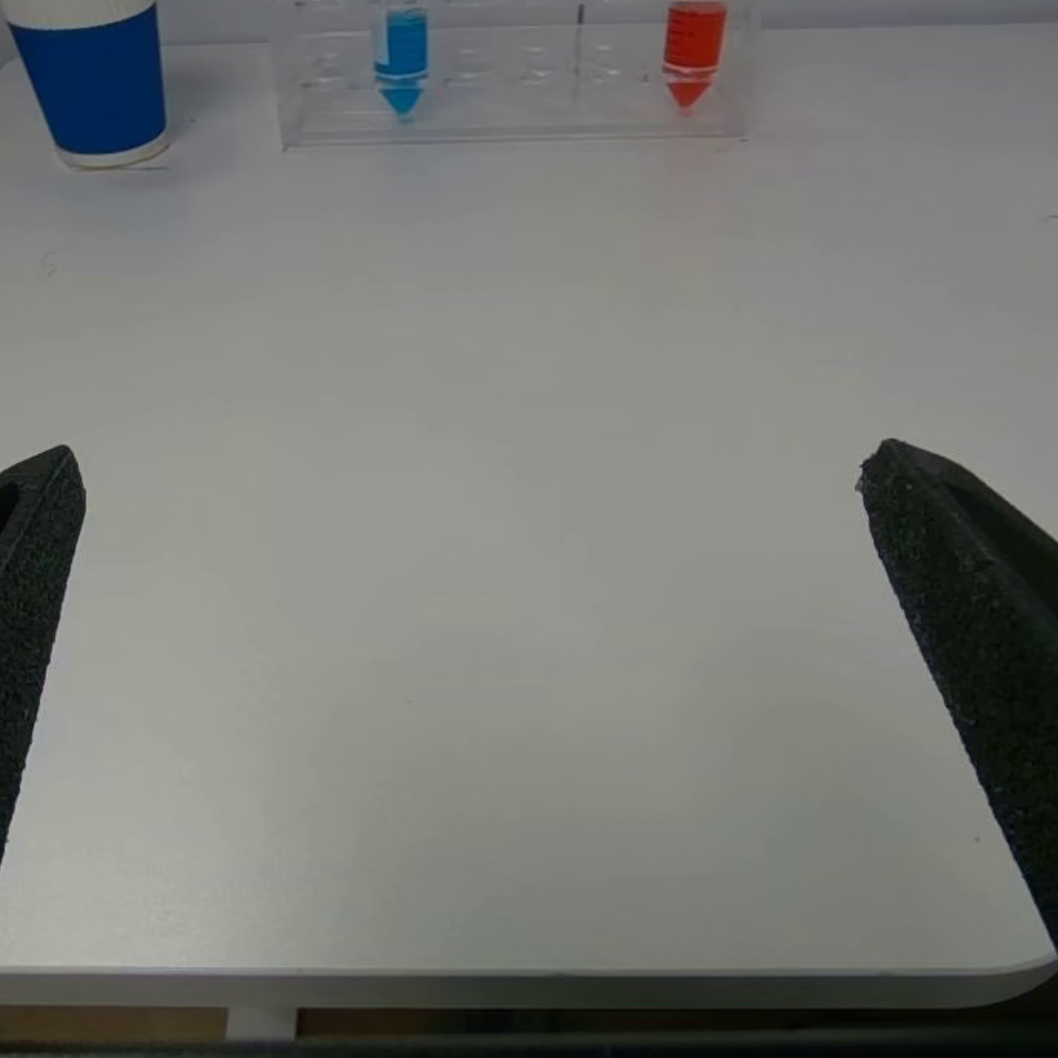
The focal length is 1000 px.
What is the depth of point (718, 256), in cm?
41.3
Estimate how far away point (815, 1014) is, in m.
0.21
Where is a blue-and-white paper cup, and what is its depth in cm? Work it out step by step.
Location: (105, 108)
Edges: (25, 64), (160, 54)
Span in pixels = √((160 - 25)² + (64 - 54)²) = 135 px
True span ≈ 6.3 cm
Distance = focal length × true span / span in pixels = 1000 × 6.3 / 135 = 46.7 cm
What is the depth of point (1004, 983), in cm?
20.2
